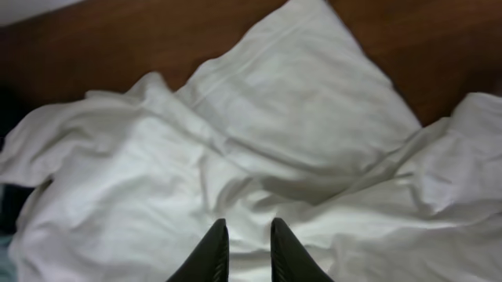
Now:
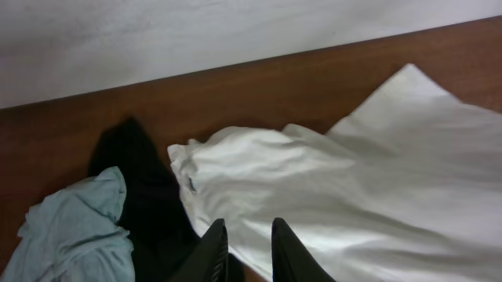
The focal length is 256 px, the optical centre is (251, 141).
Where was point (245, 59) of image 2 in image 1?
out of view
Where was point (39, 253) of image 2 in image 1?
out of view
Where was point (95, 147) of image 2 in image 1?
out of view
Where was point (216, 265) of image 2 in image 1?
on the gripper
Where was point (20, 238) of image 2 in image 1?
out of view
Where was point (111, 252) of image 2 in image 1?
out of view
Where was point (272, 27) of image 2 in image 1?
out of view
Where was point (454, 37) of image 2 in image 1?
out of view
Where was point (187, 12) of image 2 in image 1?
out of view
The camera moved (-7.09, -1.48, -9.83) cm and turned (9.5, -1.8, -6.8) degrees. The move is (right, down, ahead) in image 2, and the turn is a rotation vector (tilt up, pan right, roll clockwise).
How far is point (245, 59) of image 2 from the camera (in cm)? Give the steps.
Same point in image 1: out of view, so can't triangulate
Depth by eye ~ 39.3 cm
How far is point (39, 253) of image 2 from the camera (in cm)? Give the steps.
Same point in image 1: out of view, so can't triangulate
Depth by eye ~ 36.0 cm
